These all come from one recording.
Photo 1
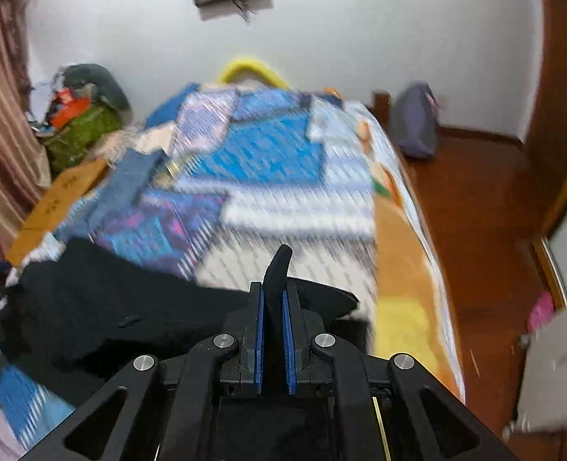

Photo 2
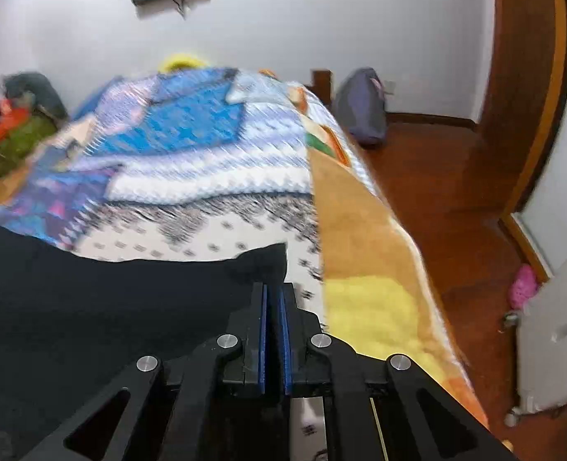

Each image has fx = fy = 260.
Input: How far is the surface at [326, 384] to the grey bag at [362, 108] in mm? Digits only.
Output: 1438
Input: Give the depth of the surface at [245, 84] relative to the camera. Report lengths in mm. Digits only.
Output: 466
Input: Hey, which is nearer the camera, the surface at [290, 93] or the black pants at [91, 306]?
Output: black pants at [91, 306]
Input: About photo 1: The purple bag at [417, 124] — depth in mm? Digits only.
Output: 1214
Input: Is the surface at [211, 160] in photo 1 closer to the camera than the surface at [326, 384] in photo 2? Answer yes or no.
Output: no
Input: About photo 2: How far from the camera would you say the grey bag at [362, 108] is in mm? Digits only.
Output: 1238
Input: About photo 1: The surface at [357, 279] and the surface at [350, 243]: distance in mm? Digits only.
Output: 55
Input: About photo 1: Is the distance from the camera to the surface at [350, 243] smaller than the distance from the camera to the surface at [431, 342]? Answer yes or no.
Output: no
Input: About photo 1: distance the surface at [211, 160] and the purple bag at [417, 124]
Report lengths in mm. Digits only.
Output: 1251
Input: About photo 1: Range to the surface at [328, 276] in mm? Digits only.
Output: 322
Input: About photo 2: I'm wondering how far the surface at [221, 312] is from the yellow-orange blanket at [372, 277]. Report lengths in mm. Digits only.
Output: 128
